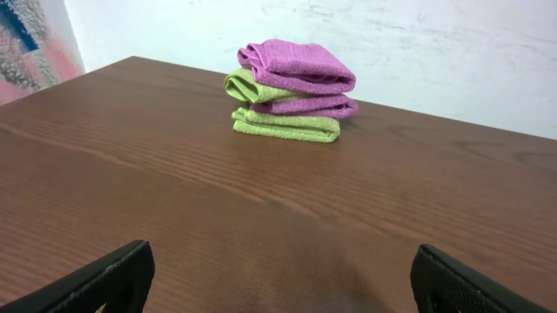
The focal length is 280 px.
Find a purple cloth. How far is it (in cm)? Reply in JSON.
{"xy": [298, 68], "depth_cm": 37.0}
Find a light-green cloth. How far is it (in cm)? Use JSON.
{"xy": [310, 129], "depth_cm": 42.7}
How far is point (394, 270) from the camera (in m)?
0.27
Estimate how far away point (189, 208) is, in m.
0.31
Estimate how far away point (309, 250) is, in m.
0.28
